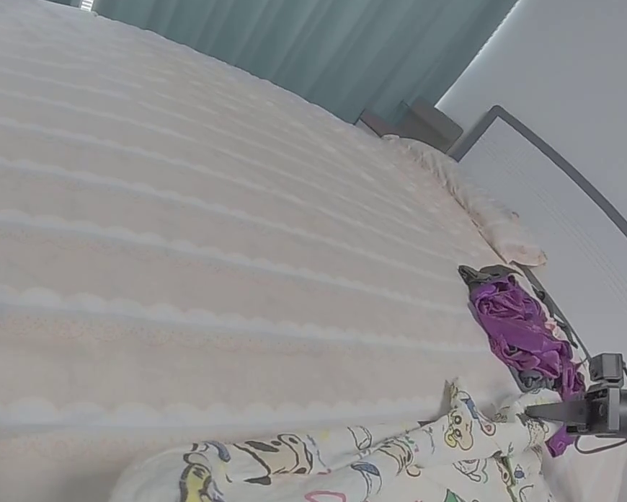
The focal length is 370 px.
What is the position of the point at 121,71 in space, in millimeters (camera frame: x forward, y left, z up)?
(559, 305, 321)

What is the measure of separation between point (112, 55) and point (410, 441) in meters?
0.760

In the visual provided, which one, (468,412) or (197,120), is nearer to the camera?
(468,412)

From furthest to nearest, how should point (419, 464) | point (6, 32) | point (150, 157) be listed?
1. point (6, 32)
2. point (150, 157)
3. point (419, 464)

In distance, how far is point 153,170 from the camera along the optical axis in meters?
0.376

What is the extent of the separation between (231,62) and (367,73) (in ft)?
2.228

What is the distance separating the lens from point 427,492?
0.279 meters

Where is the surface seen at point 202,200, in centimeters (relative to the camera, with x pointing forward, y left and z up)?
(39.0, 11.5, 5.6)

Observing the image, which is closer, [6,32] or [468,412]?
[468,412]

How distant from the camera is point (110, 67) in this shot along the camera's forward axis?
0.549 m

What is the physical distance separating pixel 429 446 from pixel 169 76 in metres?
0.735

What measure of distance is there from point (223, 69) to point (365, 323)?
860 mm

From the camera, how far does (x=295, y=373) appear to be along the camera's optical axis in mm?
286

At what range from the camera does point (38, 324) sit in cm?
17.4

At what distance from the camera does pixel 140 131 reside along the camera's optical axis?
427 mm

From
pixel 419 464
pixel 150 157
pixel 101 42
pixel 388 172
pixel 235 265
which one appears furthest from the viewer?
pixel 388 172

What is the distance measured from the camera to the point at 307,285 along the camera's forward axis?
0.393 metres

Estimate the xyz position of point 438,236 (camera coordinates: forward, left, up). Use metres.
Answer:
(0.943, -0.306, 0.039)

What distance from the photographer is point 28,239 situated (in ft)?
0.695

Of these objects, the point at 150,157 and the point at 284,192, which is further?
the point at 284,192

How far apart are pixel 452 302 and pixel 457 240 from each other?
1.447ft

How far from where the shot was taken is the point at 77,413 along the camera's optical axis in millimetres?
154

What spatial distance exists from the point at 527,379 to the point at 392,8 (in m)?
1.603
